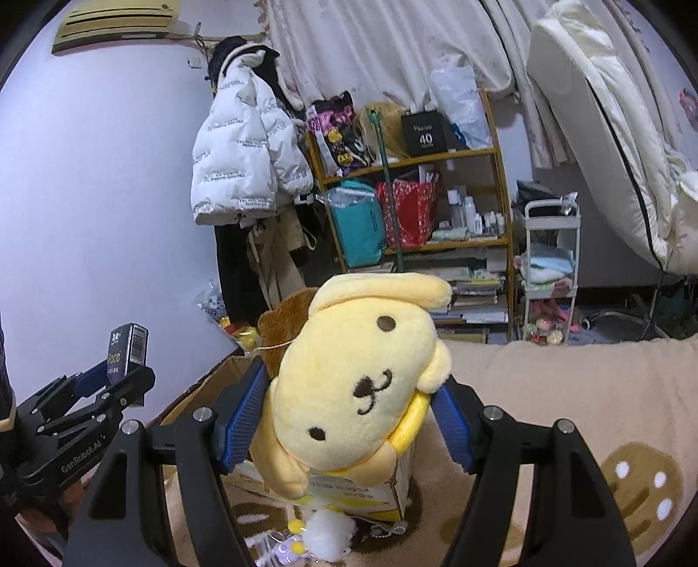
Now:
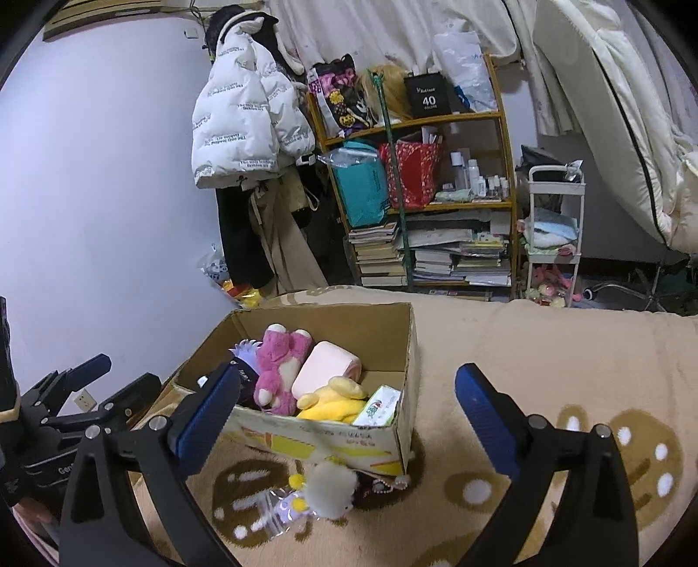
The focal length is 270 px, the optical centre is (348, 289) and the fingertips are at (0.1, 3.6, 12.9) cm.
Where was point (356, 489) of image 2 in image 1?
[354, 534]
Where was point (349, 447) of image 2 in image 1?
[347, 498]
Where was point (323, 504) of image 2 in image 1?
[322, 548]
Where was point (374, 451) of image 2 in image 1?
[372, 502]
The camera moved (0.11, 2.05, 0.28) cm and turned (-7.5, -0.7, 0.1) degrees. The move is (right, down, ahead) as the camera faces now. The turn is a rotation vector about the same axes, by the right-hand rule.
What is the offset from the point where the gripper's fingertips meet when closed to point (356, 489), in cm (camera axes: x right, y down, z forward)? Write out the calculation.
In image 1: (354, 534)
Lens distortion: too large to triangulate
Estimated depth ≈ 19.6 cm
Right of the camera ≈ 0.8 cm
Down from the camera ≈ 18.3 cm
From the fingertips = (right, down, depth) - fingertips = (0.8, 18.3, 19.6) - (0.1, 3.6, 12.9) = (0.7, 14.7, 6.7) cm
Is that point where the fingertips would close? no
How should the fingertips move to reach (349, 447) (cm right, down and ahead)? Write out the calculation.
In image 1: (347, 498)
Lens distortion: too large to triangulate
Estimated depth ≈ 19.3 cm
Right of the camera ≈ 0.1 cm
Down from the camera ≈ 12.9 cm
From the fingertips = (right, down, depth) - fingertips = (0.1, 12.9, 19.3) - (0.1, 3.6, 12.9) = (0.0, 9.3, 6.4) cm
Is that point where the fingertips would close? no
